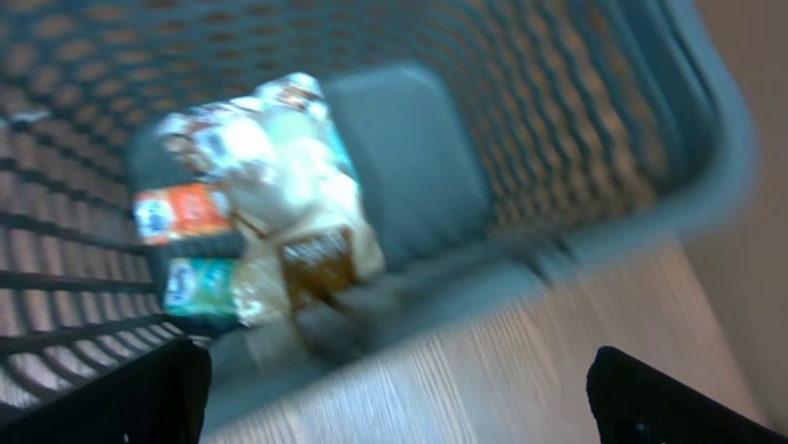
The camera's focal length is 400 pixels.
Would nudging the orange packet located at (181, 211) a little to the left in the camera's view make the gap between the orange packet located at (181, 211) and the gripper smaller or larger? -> Larger.
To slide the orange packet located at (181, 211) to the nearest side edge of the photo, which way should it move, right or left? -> Left.
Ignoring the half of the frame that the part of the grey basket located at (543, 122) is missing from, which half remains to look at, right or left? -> Right.
